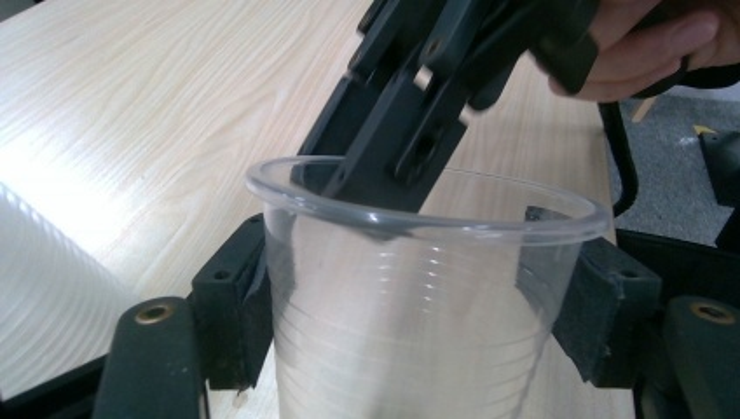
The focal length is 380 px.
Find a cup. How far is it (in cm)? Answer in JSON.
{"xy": [417, 295], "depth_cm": 6.1}
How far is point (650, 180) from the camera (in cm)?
101.9
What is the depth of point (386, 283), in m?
0.061
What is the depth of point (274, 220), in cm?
6.9
